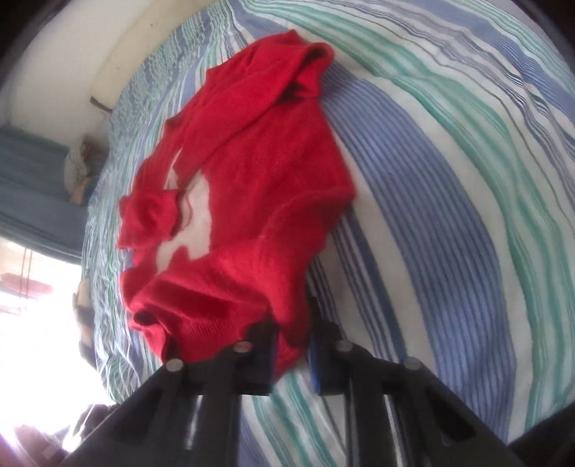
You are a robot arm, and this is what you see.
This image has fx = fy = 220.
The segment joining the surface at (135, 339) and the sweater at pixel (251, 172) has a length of 310 mm.
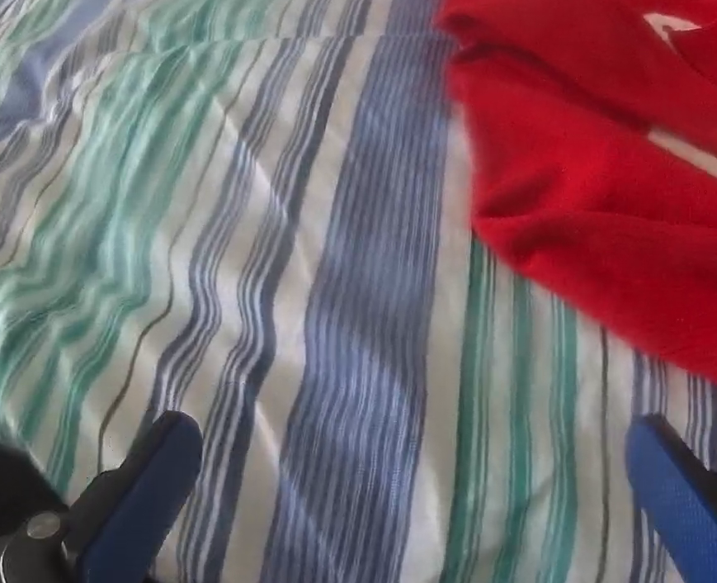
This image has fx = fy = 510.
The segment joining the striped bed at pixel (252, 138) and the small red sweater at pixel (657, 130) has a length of 226 mm.
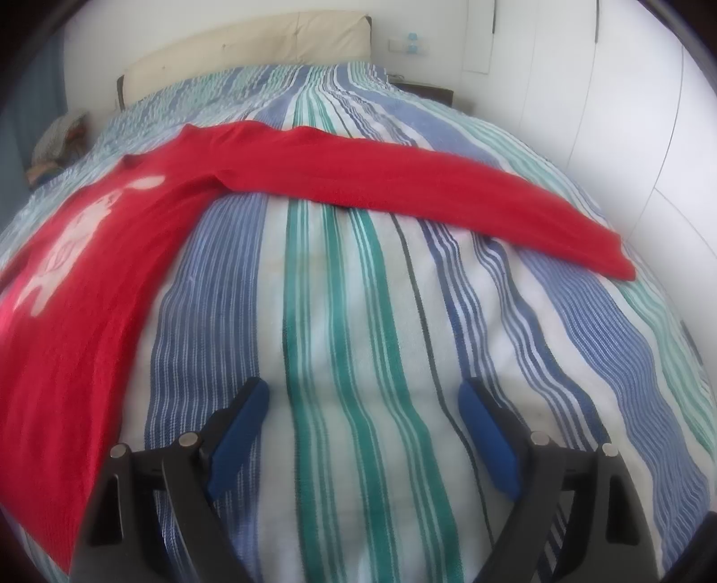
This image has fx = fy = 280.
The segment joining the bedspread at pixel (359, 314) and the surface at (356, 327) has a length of 6 mm.
